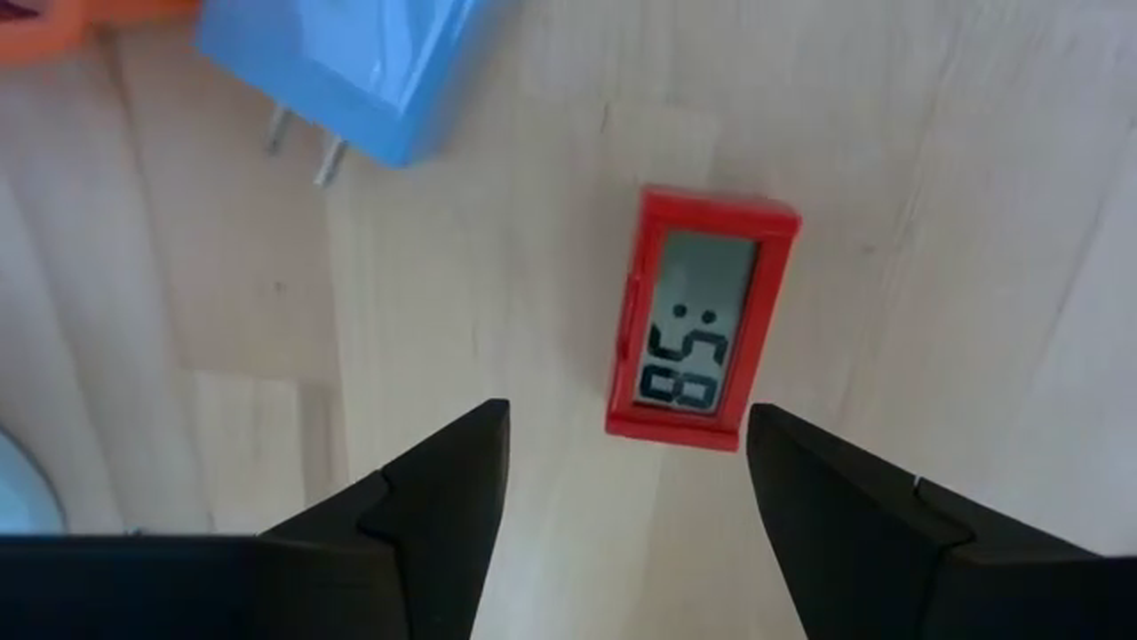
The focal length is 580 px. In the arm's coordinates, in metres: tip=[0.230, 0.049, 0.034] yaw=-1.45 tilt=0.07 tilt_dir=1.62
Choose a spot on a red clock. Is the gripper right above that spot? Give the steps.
Red clock: pixel (699, 319)
Going straight down, the gripper lands at: (624, 355)
Error right in the image: about 0.017 m
Error up in the image: about 0.010 m
Image right, in the arm's axes = (cos(yaw), sin(yaw)) = (cos(-1.45), sin(-1.45)) = (0.121, -0.993)
Image up, in the arm's axes = (-sin(yaw), cos(yaw)) = (0.993, 0.121)
Move = error right * image right + error up * image up = 0.017 * (0.121, -0.993) + 0.010 * (0.993, 0.121) = (0.012, -0.016) m
Target = tip + move = (0.230, 0.049) + (0.012, -0.016) = (0.242, 0.033) m
Length of the move = sqrt(0.012^2 + (-0.016)^2) = 0.02000 m
Lined up (within 0.02 m)? 0.02000 >= 0.02, so no
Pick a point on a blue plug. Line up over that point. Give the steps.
Blue plug: pixel (347, 72)
Going straight down, the gripper lands at: (624, 355)
Error right in the image: about -0.054 m
Error up in the image: about 0.064 m
Image right, in the arm's axes = (cos(yaw), sin(yaw)) = (cos(-1.45), sin(-1.45)) = (0.121, -0.993)
Image up, in the arm's axes = (-sin(yaw), cos(yaw)) = (0.993, 0.121)
Move = error right * image right + error up * image up = -0.054 * (0.121, -0.993) + 0.064 * (0.993, 0.121) = (0.057, 0.061) m
Target = tip + move = (0.230, 0.049) + (0.057, 0.061) = (0.287, 0.110) m
Length of the move = sqrt(0.057^2 + 0.061^2) = 0.083 m
Lined up already (within 0.02 m)? 0.083 >= 0.02, so no
